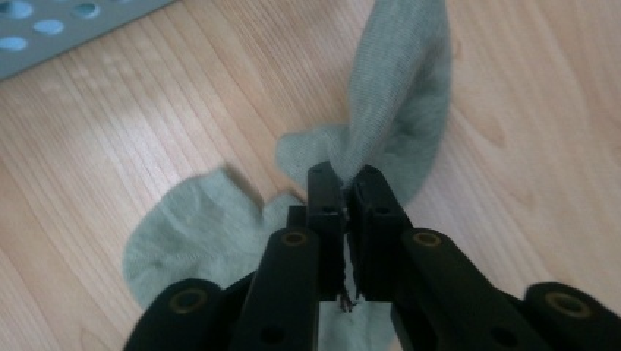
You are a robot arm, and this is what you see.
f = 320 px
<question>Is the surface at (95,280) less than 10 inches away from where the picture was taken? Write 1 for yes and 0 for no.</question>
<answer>1</answer>
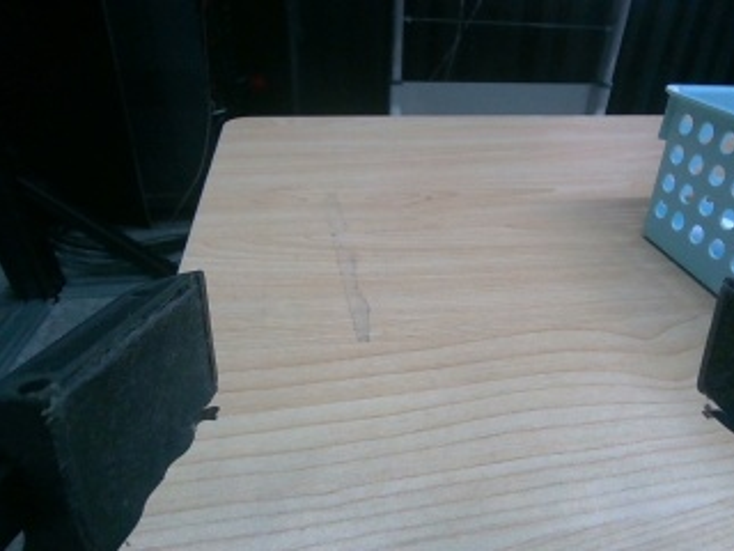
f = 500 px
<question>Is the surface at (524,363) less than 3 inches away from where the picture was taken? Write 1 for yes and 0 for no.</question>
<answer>0</answer>
